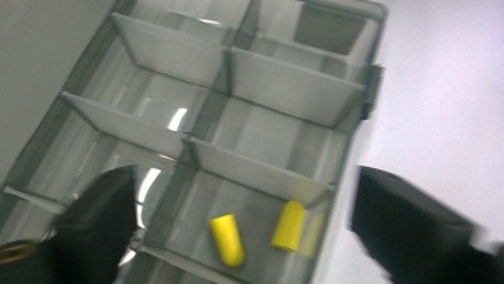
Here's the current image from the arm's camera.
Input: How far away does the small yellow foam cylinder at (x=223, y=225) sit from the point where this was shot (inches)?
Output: 5.7 in.
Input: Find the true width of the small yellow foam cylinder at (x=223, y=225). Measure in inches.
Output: 0.4 in.
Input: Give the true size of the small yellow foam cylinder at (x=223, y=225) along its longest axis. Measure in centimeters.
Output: 2.5 cm.
